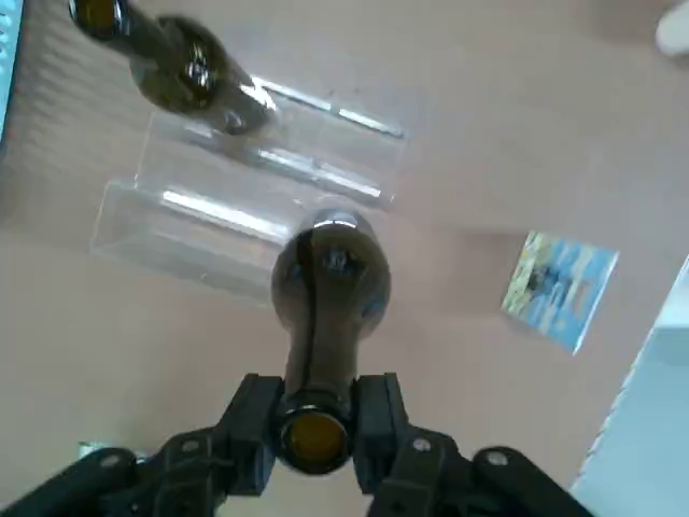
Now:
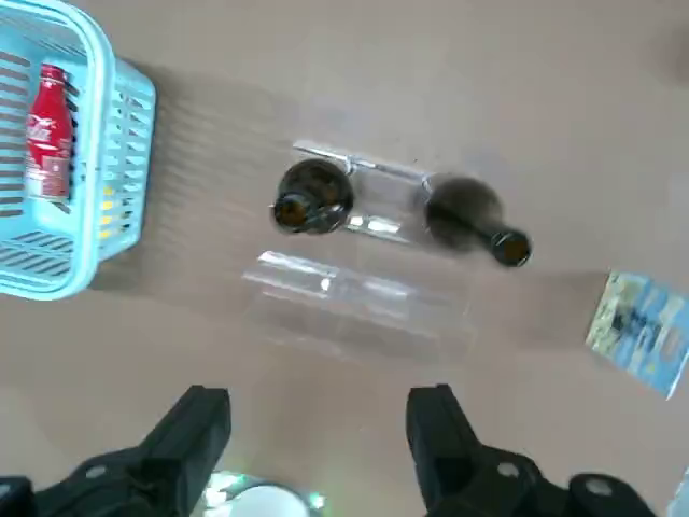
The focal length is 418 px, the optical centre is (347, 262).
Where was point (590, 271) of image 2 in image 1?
[507, 234]
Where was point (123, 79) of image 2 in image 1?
out of view
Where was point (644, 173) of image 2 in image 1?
[565, 131]
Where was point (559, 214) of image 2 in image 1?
[479, 166]
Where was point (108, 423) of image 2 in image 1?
out of view
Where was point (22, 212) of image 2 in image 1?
out of view
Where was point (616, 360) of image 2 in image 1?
[528, 320]
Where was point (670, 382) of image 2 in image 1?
[577, 337]
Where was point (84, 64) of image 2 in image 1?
out of view
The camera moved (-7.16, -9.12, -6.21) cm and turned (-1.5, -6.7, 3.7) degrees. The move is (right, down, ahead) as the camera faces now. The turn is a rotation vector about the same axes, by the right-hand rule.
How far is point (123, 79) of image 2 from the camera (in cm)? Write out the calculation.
In image 1: out of view, so can't triangulate
Depth ≈ 49.9 cm
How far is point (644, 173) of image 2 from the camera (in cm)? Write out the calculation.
In image 1: (565, 131)
Lens distortion: small
With the camera's turn undone = (565, 131) rotated by (1.5, 6.7, -3.7) degrees = (624, 92)
Parallax in y = 92 - 173 = -81 px
Pixels from centre = 92 - 262 = -170 px
Depth = (focal length · move down - pixels from centre · move ahead) / parallax = (418 · (-9.12) - (-170) · (-6.21)) / (-81) = (-3812.16 - 1055.7) / (-81) = -4867.86 / (-81) = 60.1 cm
